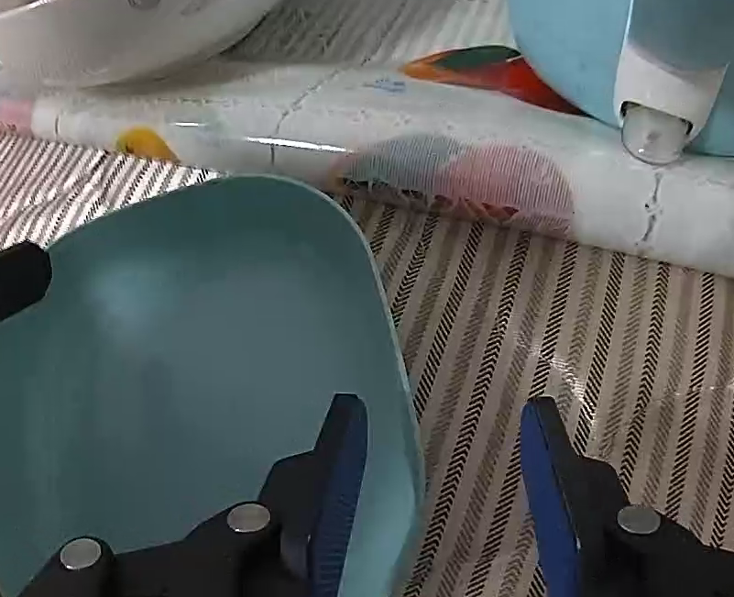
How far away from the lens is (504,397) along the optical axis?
0.159m

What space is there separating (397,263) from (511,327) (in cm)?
4.3

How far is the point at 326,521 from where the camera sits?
8.2 cm

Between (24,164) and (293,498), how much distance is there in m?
0.258

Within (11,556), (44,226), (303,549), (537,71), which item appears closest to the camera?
(303,549)

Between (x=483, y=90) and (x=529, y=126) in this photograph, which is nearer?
(x=529, y=126)

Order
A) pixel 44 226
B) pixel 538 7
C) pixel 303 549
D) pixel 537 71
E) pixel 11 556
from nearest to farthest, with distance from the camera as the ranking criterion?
pixel 303 549 < pixel 11 556 < pixel 538 7 < pixel 537 71 < pixel 44 226

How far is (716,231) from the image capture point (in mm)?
141

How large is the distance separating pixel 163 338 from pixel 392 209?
90 millimetres

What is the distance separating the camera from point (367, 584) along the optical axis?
0.117m

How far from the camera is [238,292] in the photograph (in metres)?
0.175

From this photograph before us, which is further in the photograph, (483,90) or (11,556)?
(483,90)

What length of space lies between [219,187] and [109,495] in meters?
0.105

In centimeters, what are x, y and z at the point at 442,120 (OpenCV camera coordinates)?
(2.3, -5.7, 17.3)

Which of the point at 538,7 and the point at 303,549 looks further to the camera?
the point at 538,7

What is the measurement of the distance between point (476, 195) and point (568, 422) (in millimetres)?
73

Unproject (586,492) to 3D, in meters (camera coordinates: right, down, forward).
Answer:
(0.035, 0.032, 0.083)

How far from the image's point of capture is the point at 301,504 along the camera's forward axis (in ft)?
0.272

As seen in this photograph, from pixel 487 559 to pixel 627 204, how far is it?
0.108 metres

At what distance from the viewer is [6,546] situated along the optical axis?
13.8 cm

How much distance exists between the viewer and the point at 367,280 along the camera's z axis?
0.493 feet

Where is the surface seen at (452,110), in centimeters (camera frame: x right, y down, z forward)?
(2.7, -6.2, 17.7)

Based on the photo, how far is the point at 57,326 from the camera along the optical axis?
0.176 meters
